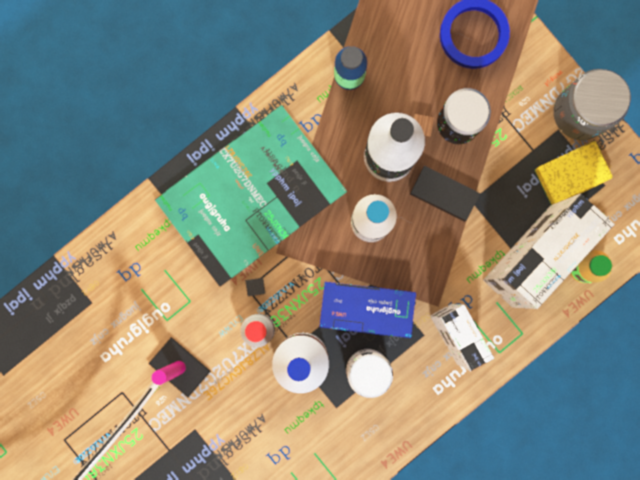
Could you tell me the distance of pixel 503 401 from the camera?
251.6cm

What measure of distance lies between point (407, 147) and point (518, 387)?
1.011 meters

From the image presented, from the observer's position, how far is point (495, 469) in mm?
2509

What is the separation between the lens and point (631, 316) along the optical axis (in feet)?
8.279

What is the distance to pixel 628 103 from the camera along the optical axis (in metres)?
1.733

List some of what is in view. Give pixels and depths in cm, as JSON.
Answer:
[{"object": "book", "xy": [250, 196], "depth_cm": 185.5}, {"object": "box", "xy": [367, 309], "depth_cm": 179.0}]

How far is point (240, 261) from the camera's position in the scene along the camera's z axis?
6.072 ft

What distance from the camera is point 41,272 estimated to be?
186.8cm

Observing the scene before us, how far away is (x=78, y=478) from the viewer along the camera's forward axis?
5.555 ft

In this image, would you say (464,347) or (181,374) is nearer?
(464,347)

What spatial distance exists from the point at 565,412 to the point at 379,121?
1060mm

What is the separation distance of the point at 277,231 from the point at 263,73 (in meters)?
0.770

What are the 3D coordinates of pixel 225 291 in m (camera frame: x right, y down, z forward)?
(-0.142, 0.077, 1.866)

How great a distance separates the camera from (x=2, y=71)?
2.548m

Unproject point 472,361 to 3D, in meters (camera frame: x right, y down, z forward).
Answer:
(0.207, 0.165, 1.688)

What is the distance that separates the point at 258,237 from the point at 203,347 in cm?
18.5

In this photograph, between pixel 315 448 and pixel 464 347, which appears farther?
pixel 315 448

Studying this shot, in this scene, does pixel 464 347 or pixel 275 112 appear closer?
pixel 464 347
